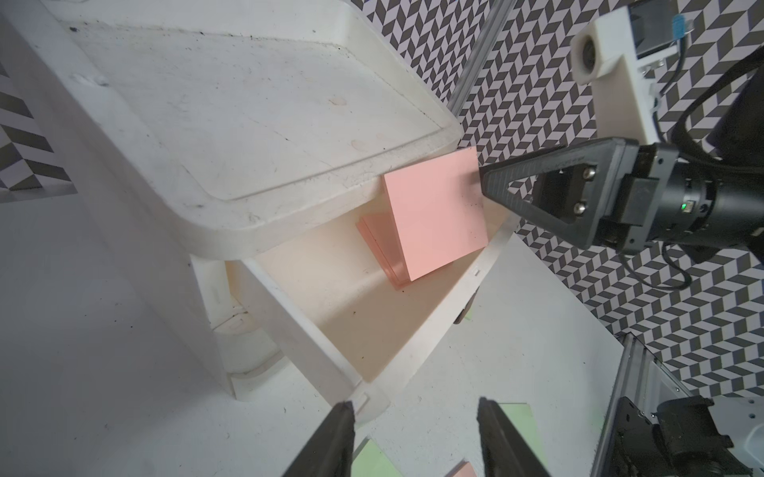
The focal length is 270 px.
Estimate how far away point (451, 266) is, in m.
0.234
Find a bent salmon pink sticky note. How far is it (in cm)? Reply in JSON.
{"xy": [433, 189], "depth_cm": 20.2}
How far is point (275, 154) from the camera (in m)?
0.163
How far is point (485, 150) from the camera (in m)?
0.765
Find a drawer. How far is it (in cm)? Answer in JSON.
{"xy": [356, 309], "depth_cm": 22.2}
